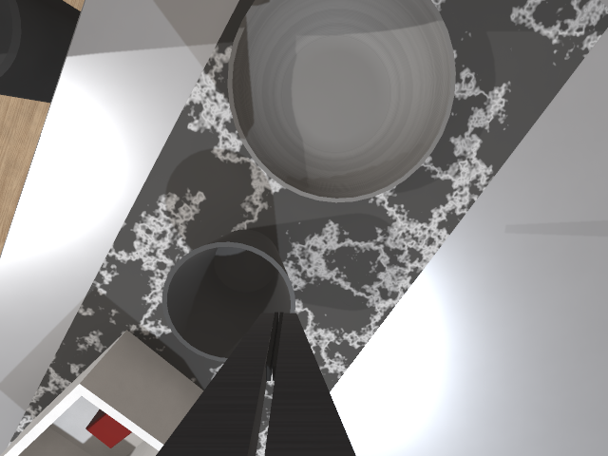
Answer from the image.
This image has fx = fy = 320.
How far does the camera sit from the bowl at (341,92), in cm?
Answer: Roughly 24.1 cm from the viewpoint.
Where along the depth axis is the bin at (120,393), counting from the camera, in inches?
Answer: Roughly 9.5 in.
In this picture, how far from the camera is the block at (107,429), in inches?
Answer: 10.9 in or so.
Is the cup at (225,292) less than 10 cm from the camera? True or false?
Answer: false
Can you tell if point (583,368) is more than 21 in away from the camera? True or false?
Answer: false
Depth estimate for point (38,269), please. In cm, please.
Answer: Approximately 27.2 cm.
